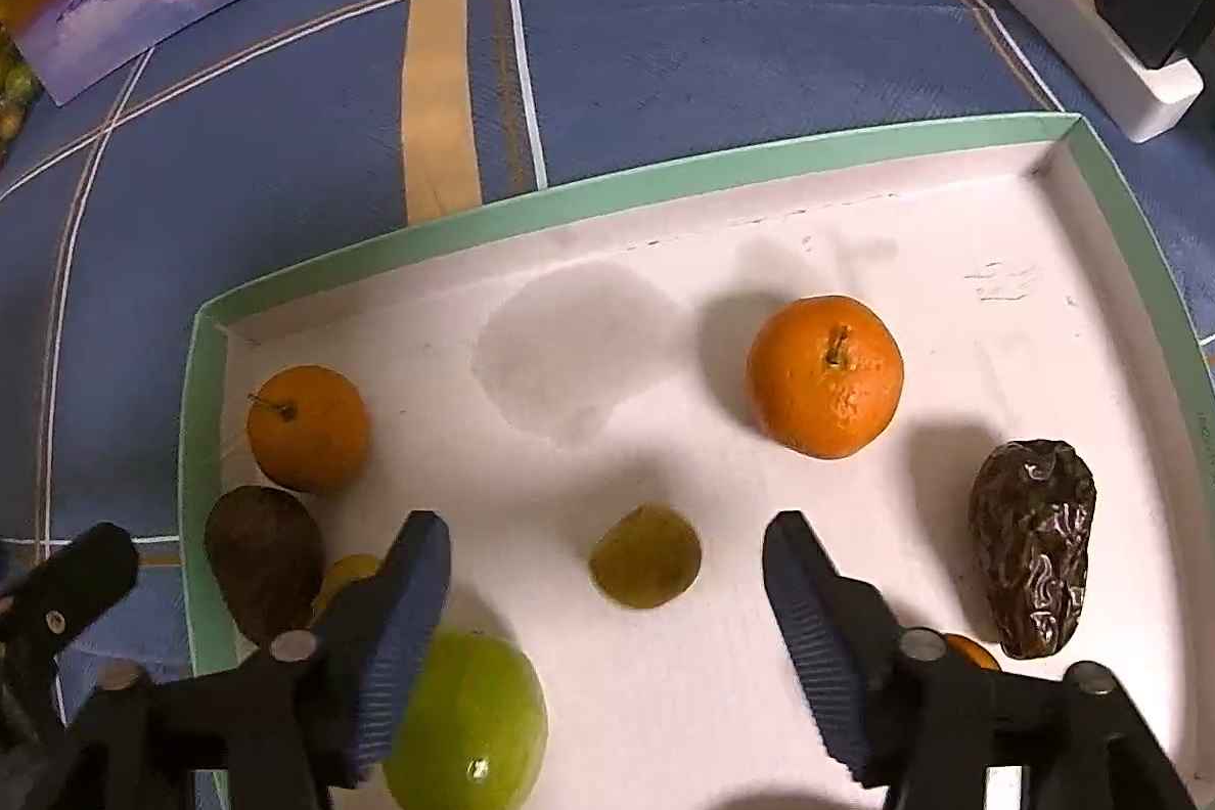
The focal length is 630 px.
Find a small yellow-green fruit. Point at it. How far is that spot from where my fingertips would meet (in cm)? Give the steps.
Where the fingertips would meet: pixel (607, 534), depth ≈ 12.9 cm
Small yellow-green fruit: pixel (643, 557), depth ≈ 14.3 cm
Forward = object depth - fingertip depth = 14.3 - 12.9 = 1.4 cm
Right of the fingertips ≈ 0.9 cm
Down from the fingertips ≈ 1.0 cm
Straight-line distance = √(forward² + right² + down²) = √(1.4² + 0.9² + 1.0²) = 1.9 cm
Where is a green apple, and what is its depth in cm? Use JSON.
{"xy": [467, 734], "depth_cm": 11.3}
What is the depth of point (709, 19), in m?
0.208
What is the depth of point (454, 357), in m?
0.177
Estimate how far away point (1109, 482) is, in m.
0.138
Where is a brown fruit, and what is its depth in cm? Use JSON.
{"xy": [263, 560], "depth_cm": 13.9}
